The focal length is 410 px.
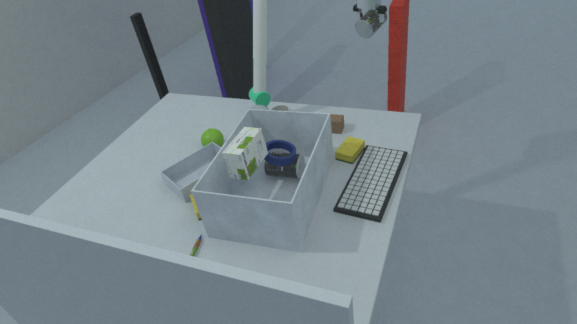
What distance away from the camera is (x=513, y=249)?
71.89 inches

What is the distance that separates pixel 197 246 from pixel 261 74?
623 mm

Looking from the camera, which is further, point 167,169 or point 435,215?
point 435,215

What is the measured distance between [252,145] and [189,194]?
28.1cm

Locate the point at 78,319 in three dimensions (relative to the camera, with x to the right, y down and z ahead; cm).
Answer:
(-53.1, 40.0, 105.0)

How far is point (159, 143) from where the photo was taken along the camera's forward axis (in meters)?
1.515

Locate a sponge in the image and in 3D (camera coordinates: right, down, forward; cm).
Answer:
[349, 150], at (19.0, -3.7, 128.2)

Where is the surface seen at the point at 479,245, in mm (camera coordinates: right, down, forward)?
(859, 375, 1866)

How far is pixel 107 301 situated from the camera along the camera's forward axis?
2.920 feet

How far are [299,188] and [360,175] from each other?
0.292 meters

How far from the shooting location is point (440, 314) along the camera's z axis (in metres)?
1.635

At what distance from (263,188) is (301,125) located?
220 millimetres

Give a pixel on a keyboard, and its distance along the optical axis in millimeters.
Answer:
[371, 184], 1173 millimeters

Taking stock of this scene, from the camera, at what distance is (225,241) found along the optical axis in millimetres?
1096

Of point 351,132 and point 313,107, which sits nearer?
point 351,132

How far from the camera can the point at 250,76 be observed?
2682 millimetres

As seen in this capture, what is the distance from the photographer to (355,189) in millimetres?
1161

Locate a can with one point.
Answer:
(286, 170)

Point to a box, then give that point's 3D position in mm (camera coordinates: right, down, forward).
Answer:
(245, 153), at (-110, -22, 1064)

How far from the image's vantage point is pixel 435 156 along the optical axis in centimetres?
238.6
